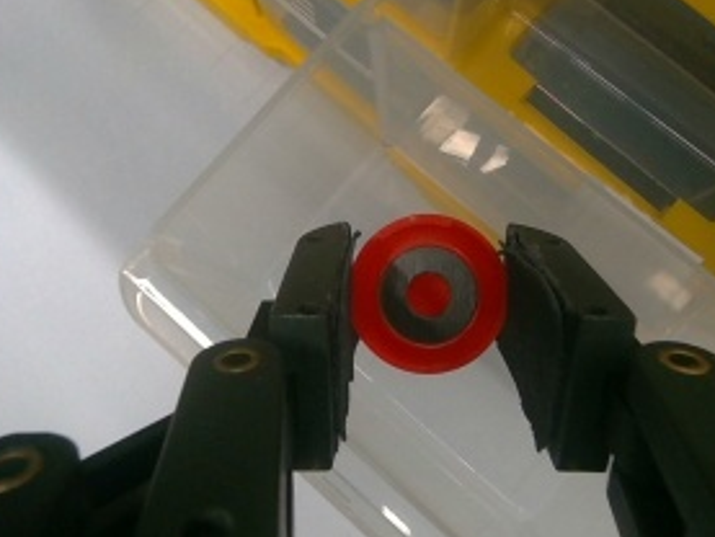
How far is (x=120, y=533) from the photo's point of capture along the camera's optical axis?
0.210 ft

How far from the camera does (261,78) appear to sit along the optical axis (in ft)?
1.07

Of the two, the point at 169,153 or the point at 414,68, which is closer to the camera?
the point at 414,68

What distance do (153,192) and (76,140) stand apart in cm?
5.5

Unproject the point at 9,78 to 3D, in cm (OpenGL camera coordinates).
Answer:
(-20.2, 11.0, -33.1)

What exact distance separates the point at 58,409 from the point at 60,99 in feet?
0.57

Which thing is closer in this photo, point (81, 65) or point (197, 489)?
point (197, 489)

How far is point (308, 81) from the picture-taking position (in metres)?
0.12

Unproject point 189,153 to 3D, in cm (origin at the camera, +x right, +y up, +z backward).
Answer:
(-9.4, 6.5, -32.0)

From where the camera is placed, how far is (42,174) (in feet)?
1.05

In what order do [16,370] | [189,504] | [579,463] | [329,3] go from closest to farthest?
1. [189,504]
2. [579,463]
3. [329,3]
4. [16,370]

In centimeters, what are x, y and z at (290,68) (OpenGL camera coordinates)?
(-3.9, 11.7, -32.6)

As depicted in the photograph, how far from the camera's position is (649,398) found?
6.6cm

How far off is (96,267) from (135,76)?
11.3 centimetres

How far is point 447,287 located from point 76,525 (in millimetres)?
60

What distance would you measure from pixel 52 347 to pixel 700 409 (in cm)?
31.6

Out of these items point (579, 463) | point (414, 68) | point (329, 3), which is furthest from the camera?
point (329, 3)

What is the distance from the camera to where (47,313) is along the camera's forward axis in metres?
0.31

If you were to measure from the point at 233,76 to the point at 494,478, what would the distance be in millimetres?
263

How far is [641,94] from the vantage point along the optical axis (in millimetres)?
187

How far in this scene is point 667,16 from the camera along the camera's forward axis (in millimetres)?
182

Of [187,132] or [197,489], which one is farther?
[187,132]

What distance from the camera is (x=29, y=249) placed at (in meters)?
0.31
